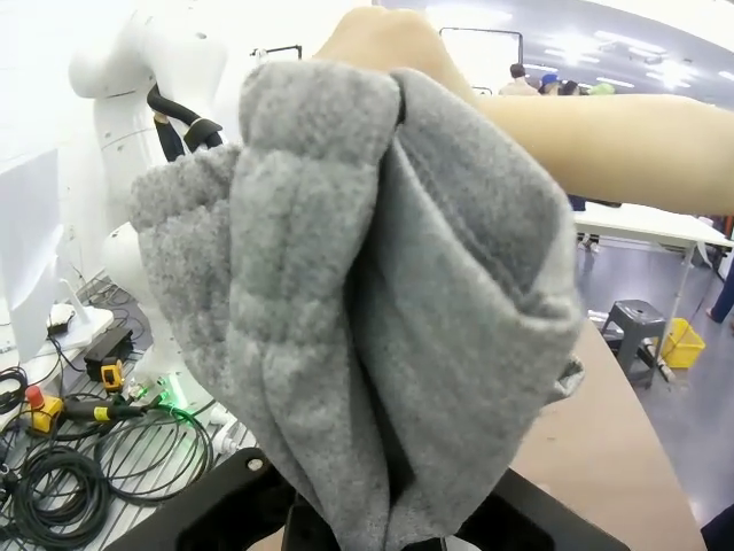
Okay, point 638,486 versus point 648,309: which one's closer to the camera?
point 638,486
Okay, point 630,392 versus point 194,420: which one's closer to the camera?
point 630,392
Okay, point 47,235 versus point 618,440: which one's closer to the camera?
point 618,440
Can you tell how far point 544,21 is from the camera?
403.6 centimeters
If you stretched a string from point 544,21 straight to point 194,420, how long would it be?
543.9 centimeters
